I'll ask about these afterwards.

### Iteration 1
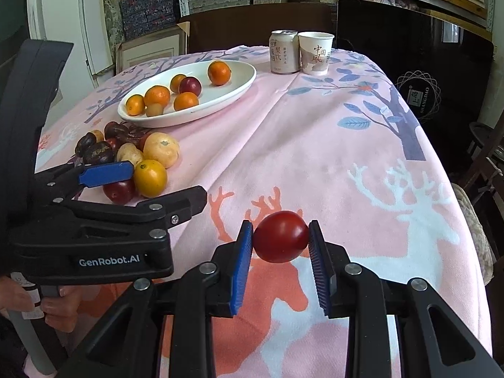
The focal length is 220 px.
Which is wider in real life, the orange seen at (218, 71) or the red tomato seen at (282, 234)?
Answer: the orange
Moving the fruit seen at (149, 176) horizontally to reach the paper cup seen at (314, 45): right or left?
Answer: right
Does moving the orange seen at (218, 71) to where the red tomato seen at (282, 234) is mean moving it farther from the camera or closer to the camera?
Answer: closer
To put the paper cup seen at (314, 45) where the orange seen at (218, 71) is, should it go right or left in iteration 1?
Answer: left

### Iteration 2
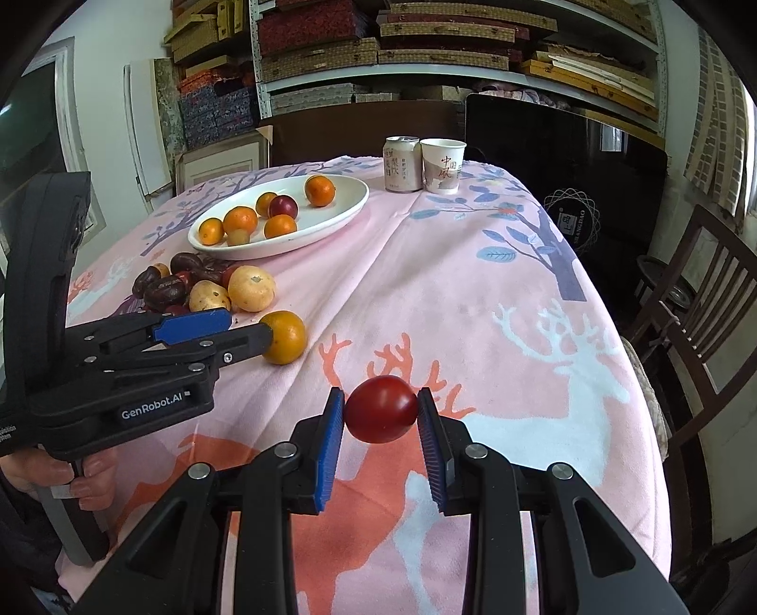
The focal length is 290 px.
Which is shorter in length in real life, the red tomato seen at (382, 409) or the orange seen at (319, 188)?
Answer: the red tomato
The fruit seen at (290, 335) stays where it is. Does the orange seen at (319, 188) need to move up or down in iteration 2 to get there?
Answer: down
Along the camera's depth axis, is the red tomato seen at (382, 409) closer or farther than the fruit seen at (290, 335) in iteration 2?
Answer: closer
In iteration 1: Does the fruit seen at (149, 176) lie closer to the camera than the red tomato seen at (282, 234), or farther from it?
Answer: farther
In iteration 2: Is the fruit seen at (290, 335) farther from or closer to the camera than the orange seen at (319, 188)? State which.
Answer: closer
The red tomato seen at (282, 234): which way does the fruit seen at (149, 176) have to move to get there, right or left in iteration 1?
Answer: right
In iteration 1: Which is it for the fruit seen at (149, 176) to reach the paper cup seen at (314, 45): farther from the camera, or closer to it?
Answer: farther
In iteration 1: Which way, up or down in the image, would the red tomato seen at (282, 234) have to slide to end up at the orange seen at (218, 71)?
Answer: up
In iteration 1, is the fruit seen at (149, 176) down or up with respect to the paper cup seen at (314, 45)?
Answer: down
